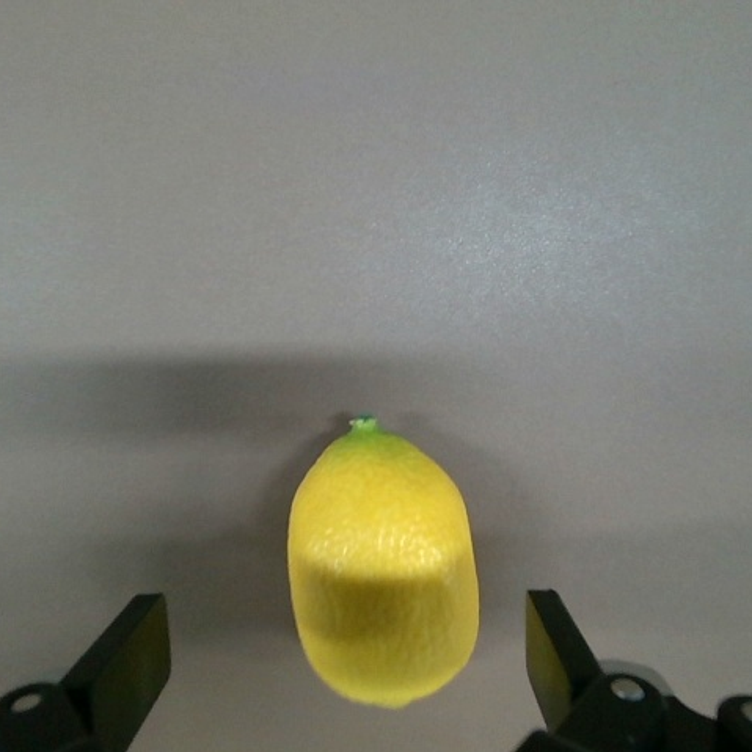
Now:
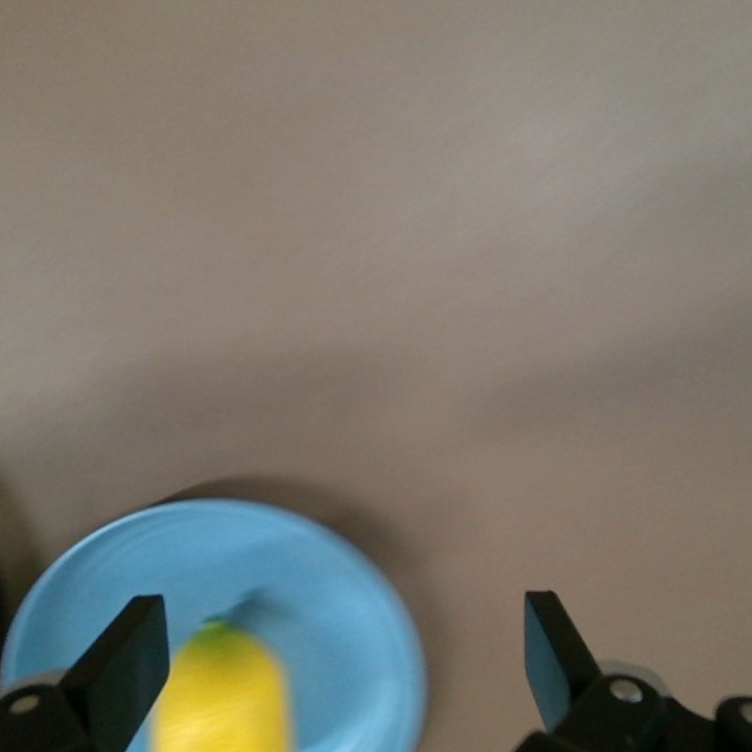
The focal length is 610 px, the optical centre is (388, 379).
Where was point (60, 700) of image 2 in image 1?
on the gripper
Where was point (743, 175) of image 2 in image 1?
[226, 170]
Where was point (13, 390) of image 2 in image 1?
out of view
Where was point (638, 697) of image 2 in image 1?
on the gripper
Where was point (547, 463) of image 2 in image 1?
out of view
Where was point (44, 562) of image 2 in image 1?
out of view
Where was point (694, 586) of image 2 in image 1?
hidden
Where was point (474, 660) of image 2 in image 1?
out of view
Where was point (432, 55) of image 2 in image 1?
out of view
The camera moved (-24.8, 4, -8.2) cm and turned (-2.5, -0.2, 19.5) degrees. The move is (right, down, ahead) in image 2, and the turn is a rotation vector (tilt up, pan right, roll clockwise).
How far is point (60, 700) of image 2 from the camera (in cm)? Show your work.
Same point in image 1: it moves with the camera, so can't triangulate
Depth: about 10.3 cm
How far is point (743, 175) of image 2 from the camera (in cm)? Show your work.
Same point in image 1: (226, 170)
Lens distortion: small
With the camera's turn undone = (226, 170) rotated by (2.5, 0.2, -19.5) degrees = (160, 208)
Shift in x = 160 - 743 = -583 px
Pixels from centre = 160 - 388 = -228 px
Depth = (focal length * move right - pixels from centre * move ahead) / shift = (610 * (-24.8) - (-228) * (-8.2)) / (-583) = (-15128 - 1869.6) / (-583) = -16997.6 / (-583) = 29.2 cm
